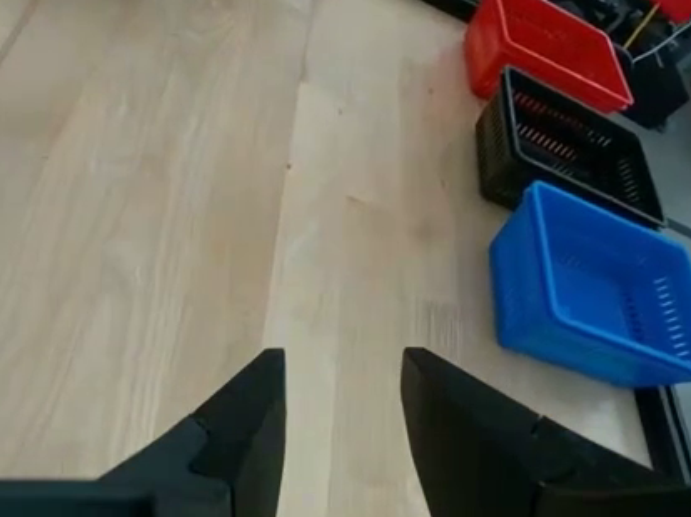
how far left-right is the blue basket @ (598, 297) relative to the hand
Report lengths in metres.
0.232 m right
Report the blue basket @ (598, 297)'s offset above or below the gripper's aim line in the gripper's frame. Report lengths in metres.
0.111 m down
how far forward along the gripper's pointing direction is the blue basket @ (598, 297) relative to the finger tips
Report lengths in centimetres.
~30.1 cm
